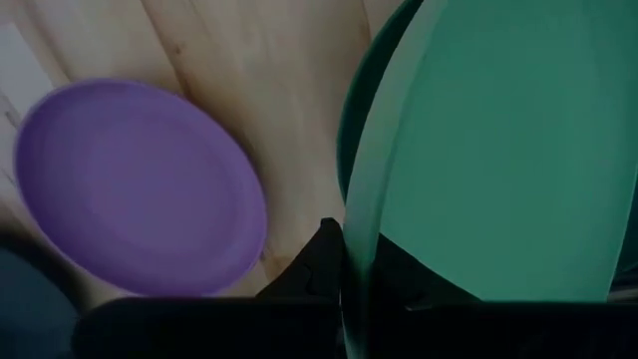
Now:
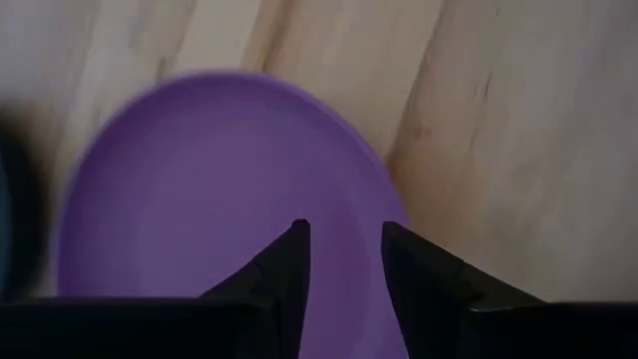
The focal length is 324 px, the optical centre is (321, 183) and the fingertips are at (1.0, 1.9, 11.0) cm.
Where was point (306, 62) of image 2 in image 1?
[85, 52]
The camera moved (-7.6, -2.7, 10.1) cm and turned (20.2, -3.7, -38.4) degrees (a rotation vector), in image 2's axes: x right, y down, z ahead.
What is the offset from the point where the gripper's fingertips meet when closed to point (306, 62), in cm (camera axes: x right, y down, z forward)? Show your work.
In image 1: (85, 52)
Lens distortion: small
Corrected for the turn = (85, 52) rotated by (-20.2, 3.7, 38.4) degrees = (218, 77)
Disparity in x = 218 - 306 = -88 px
Pixels from centre = 218 - 321 = -103 px
Depth = (focal length · move right - pixels from centre · move ahead) / disparity = (324 · (-7.6) - (-103) · 10.1) / (-88) = (-2462.4 - (-1040.3)) / (-88) = -1422.1 / (-88) = 16.2 cm
Right of the camera = (x - centre x) · depth / focal length = (306 - 321) · 16.2 / 324 = -0.8 cm
Down from the camera = (y - centre y) · depth / focal length = (62 - 183) · 16.2 / 324 = -6.0 cm
From the fingertips = (right, down, depth) - fingertips = (-0.8, -6.0, 16.2) - (1.0, 1.9, 11.0) = (-1.8, -7.9, 5.2) cm
Would the fingertips close on that exact spot? no
